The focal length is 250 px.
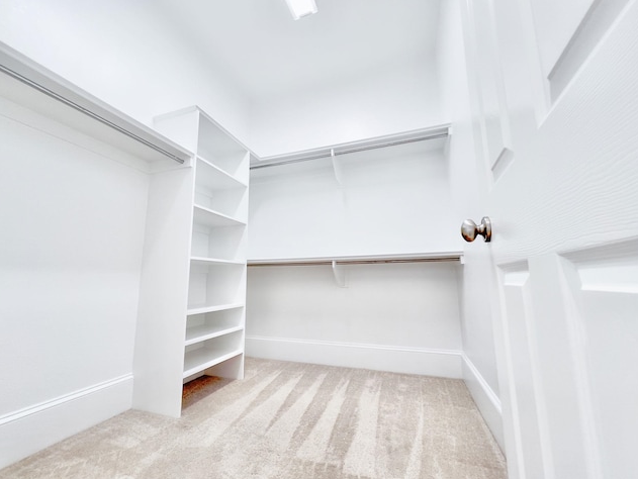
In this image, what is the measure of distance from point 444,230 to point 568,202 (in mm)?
1901

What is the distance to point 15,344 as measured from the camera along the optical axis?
109 centimetres

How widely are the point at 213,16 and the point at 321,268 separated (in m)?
2.21

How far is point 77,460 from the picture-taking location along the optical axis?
1047mm

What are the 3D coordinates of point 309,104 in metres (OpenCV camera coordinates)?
(-0.09, -1.42, 2.66)

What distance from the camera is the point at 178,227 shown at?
152 centimetres

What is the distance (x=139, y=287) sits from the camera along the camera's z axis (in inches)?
62.0

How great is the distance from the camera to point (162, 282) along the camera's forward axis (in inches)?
59.3

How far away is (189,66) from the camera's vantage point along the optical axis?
6.96 feet

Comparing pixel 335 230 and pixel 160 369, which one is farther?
pixel 335 230

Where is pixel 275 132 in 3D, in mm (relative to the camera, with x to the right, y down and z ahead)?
(-469, -1161, 2765)

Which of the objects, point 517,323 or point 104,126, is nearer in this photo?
point 517,323

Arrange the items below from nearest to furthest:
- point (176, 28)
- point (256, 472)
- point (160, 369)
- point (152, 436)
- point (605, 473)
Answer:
1. point (605, 473)
2. point (256, 472)
3. point (152, 436)
4. point (160, 369)
5. point (176, 28)

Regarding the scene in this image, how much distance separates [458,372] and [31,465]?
7.62 feet

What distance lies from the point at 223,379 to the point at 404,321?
1.46 metres

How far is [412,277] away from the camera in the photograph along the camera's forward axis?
81.5 inches

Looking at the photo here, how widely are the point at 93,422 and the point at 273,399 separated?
91cm

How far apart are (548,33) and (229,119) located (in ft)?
8.78

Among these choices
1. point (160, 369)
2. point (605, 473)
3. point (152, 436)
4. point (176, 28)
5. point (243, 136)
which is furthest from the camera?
point (243, 136)

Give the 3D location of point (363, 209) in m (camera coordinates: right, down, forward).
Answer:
(0.41, -0.27, 2.30)

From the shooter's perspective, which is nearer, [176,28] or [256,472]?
[256,472]

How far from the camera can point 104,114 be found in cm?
120

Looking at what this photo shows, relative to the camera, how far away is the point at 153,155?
5.14 feet
